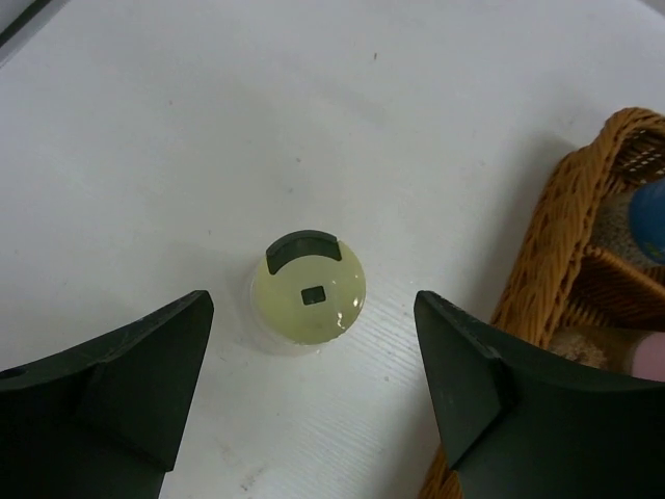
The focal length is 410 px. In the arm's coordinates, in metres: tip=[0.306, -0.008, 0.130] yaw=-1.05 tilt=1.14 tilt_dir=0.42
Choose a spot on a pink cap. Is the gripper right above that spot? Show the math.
Pink cap: pixel (649, 352)
Going straight down, the gripper lands at: (304, 306)
Error right in the image ≈ 0.179 m
Error up in the image ≈ -0.018 m
Image right, in the arm's axes = (cos(yaw), sin(yaw)) = (cos(-1.05), sin(-1.05)) = (0.498, -0.867)
Image up, in the arm's axes = (-sin(yaw), cos(yaw)) = (0.867, 0.498)
Move = error right × image right + error up × image up = 0.179 × (0.498, -0.867) + (-0.018) × (0.867, 0.498) = (0.074, -0.164) m
Goal = tip + move = (0.306, -0.008) + (0.074, -0.164) = (0.380, -0.172) m
Distance to move = √(0.074² + (-0.164)²) = 0.180 m
Lined up (within 0.02 m)? 0.180 ≥ 0.02, so no
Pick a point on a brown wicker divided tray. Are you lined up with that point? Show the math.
Brown wicker divided tray: pixel (566, 281)
Going straight down, the gripper lands at: (304, 306)
Error right in the image ≈ 0.166 m
Error up in the image ≈ 0.024 m
Image right, in the arm's axes = (cos(yaw), sin(yaw)) = (cos(-1.05), sin(-1.05)) = (0.498, -0.867)
Image up, in the arm's axes = (-sin(yaw), cos(yaw)) = (0.867, 0.498)
Move = error right × image right + error up × image up = 0.166 × (0.498, -0.867) + 0.024 × (0.867, 0.498) = (0.103, -0.132) m
Goal = tip + move = (0.306, -0.008) + (0.103, -0.132) = (0.409, -0.140) m
Distance to move = √(0.103² + (-0.132)²) = 0.167 m
Lined up (within 0.02 m)? 0.167 ≥ 0.02, so no
